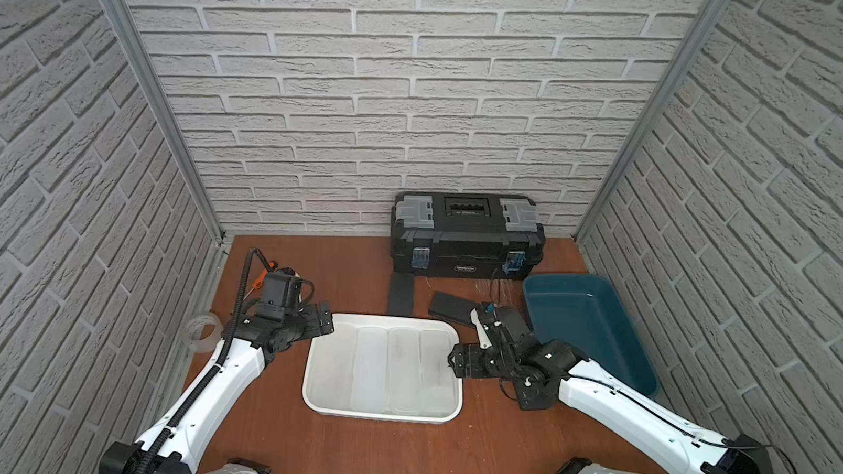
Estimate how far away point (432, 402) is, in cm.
84.2
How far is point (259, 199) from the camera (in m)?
1.173
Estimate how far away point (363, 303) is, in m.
1.070
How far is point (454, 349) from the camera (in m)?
0.748
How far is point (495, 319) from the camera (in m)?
0.632
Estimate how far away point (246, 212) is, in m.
1.214
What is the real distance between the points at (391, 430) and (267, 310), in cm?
42.1
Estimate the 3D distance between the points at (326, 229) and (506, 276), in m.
0.588
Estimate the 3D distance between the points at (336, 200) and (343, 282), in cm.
25.8
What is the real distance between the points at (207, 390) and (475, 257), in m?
0.755
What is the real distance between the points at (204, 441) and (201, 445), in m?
0.006
